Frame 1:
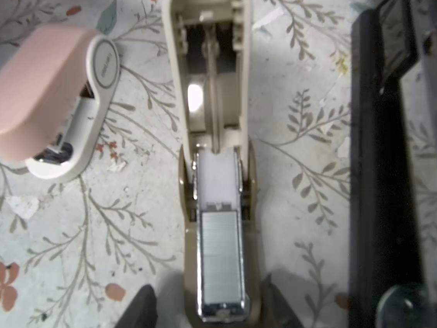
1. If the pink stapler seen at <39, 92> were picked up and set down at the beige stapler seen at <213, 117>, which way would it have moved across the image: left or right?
right
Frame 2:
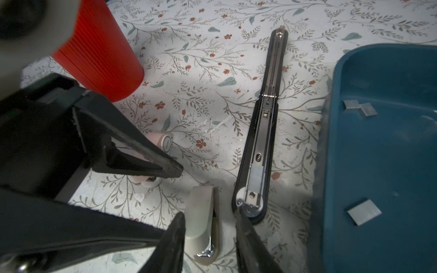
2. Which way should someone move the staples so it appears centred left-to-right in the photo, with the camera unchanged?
left
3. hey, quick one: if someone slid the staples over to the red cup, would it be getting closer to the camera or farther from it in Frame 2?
farther
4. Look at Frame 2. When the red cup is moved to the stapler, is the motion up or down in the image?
down
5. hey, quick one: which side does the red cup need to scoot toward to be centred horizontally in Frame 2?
right
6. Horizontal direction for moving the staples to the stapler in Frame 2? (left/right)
left
